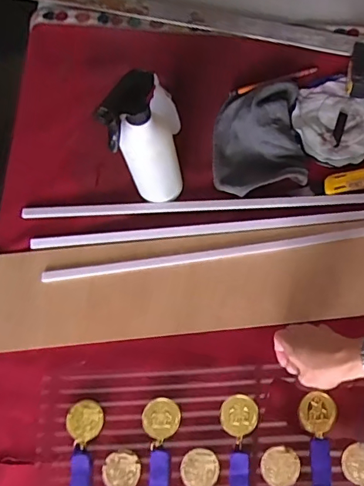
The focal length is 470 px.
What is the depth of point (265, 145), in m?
0.721
